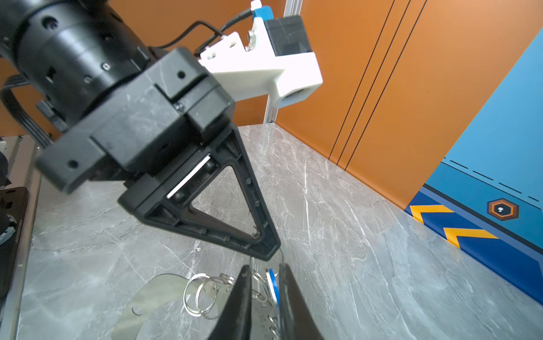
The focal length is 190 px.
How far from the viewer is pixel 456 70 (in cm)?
43.0

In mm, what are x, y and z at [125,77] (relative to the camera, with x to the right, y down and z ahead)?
(-64, -37, 88)

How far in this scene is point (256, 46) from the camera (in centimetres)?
12.2

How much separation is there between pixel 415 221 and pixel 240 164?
22.83 inches

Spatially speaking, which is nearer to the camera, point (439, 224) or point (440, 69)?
point (440, 69)

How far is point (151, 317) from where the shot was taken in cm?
23.6

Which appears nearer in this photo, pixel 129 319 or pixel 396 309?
pixel 129 319

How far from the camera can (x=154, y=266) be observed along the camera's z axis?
0.283 metres

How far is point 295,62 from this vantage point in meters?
0.121

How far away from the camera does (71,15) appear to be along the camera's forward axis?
0.276 feet

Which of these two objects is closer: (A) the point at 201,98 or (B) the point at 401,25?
(A) the point at 201,98

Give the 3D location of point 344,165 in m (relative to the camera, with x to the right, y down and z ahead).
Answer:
(0.285, 0.003, 0.682)

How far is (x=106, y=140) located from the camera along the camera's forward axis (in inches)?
2.57

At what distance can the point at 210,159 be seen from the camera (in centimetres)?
10.3

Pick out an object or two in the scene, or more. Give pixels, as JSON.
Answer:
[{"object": "blue tag", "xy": [273, 282]}]

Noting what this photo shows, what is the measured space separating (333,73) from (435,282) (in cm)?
58.4

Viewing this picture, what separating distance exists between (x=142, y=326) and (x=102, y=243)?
0.140 meters

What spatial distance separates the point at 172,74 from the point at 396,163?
2.100 ft
